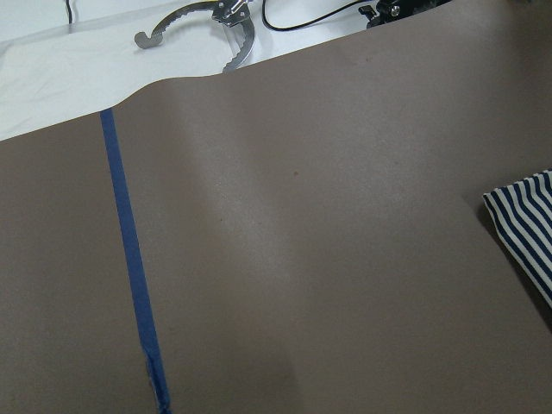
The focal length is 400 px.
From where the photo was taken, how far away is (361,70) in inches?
12.91

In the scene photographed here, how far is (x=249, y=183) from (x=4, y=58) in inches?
17.77

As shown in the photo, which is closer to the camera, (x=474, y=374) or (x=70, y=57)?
(x=474, y=374)

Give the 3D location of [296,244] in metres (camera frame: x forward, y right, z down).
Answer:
(0.259, 0.013, 0.023)

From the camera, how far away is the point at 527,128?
29.0 centimetres

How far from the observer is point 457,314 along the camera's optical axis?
0.757ft

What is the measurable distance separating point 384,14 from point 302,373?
39.5cm

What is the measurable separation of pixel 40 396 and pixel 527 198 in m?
0.319

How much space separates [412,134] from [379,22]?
0.746ft

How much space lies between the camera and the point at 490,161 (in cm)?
27.8

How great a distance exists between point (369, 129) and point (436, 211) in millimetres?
79

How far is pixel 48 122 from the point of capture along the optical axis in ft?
1.518

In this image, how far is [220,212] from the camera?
274 mm

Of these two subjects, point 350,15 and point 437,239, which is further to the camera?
point 350,15

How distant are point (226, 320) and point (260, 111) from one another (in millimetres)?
162

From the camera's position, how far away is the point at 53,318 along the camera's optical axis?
0.247 m

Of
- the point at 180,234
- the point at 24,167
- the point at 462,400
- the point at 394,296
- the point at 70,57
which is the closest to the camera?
the point at 462,400

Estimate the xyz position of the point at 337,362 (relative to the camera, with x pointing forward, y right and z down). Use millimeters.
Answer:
(223, 34, 85)

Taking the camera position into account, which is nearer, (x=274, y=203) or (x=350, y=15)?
(x=274, y=203)

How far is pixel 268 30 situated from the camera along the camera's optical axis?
0.520 metres

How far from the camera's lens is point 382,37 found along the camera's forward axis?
34.4 cm

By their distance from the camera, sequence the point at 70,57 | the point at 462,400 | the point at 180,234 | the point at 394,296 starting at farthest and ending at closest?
the point at 70,57, the point at 180,234, the point at 394,296, the point at 462,400

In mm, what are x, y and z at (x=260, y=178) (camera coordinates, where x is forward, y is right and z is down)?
(285, -12, -22)
